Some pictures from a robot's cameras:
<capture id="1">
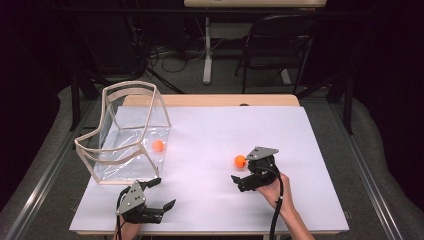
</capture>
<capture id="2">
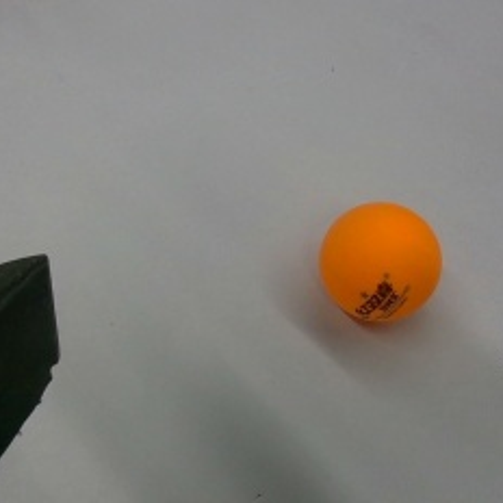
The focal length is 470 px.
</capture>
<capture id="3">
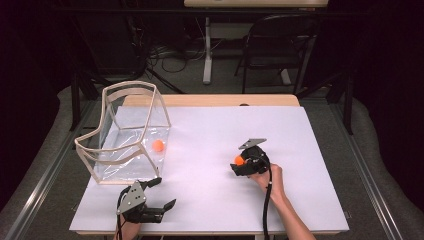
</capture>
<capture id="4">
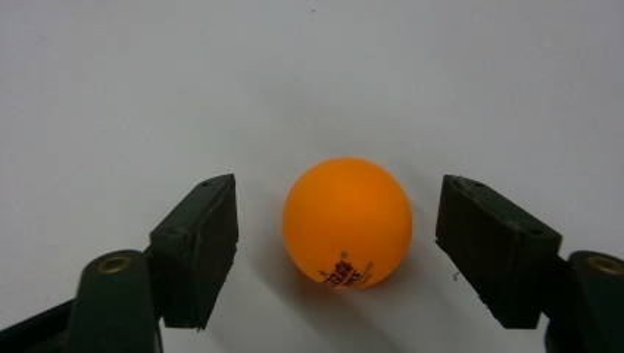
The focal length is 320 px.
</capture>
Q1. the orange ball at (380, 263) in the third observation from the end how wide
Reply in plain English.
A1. To fit around the orange ball at (380, 263) in the third observation from the end, the fingers should spread 3.8 cm.

